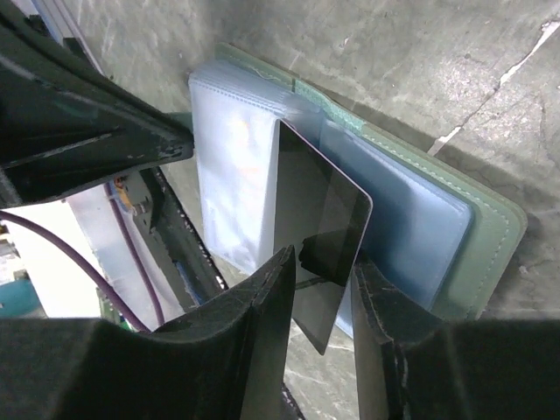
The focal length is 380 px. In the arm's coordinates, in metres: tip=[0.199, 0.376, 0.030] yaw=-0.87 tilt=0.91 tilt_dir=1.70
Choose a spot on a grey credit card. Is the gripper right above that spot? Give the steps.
Grey credit card: pixel (322, 203)
Where the gripper would land: (321, 255)
Error right in the image ≈ 0.006 m
Error up in the image ≈ 0.025 m
Image right, in the arm's axes = (cos(yaw), sin(yaw)) = (cos(-0.87), sin(-0.87)) = (0.645, -0.764)
Image up, in the arm's axes = (-sin(yaw), cos(yaw)) = (0.764, 0.645)
Move = error right × image right + error up × image up = 0.006 × (0.645, -0.764) + 0.025 × (0.764, 0.645) = (0.023, 0.012) m
New position = tip + move = (0.199, 0.376) + (0.023, 0.012) = (0.222, 0.388) m
Distance to move = √(0.023² + 0.012²) = 0.026 m
Lined up (within 0.02 m)? 0.026 ≥ 0.02, so no
